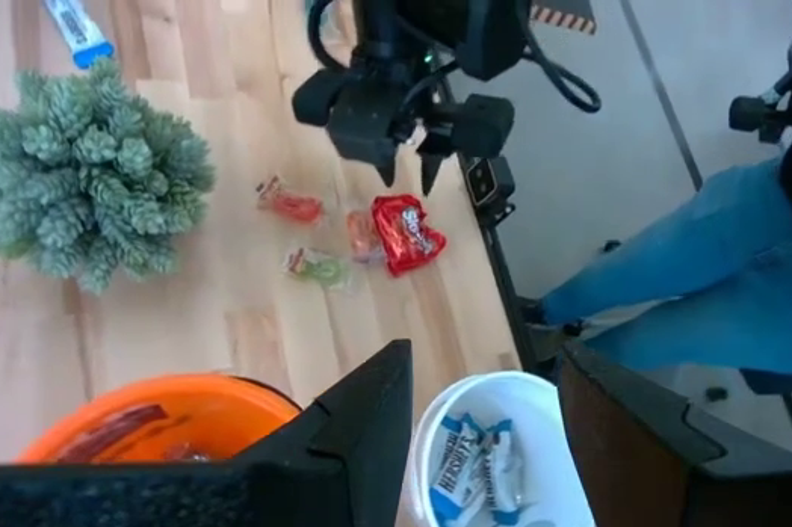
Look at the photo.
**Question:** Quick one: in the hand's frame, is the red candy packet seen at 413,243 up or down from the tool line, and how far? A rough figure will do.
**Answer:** 8 cm down

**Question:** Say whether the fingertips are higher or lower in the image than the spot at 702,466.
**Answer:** higher

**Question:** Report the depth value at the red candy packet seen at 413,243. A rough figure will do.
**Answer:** 49 cm

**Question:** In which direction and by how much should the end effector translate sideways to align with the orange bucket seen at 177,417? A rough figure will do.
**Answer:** 18 cm left

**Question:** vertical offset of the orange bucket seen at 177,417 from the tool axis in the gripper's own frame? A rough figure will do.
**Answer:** 14 cm down

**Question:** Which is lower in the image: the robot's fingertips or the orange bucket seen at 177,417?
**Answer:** the orange bucket seen at 177,417

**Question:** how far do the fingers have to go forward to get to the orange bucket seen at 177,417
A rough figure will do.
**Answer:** 16 cm

